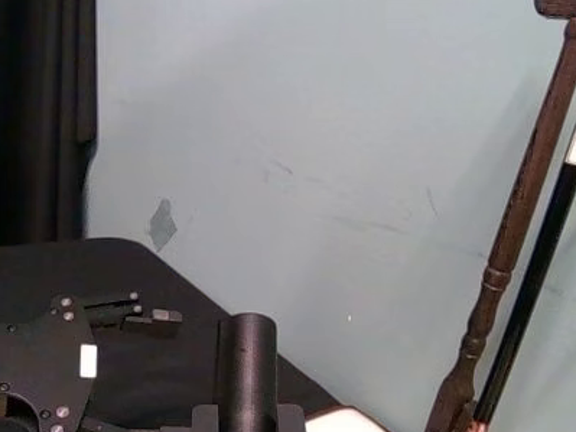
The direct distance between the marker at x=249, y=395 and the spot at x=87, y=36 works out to 765 millimetres.
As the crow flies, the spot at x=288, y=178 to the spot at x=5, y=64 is 510 millimetres.
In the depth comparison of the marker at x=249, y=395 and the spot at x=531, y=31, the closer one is the marker at x=249, y=395.
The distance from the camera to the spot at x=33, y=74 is 781 millimetres.
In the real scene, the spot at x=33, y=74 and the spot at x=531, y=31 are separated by 659 millimetres, point to point.
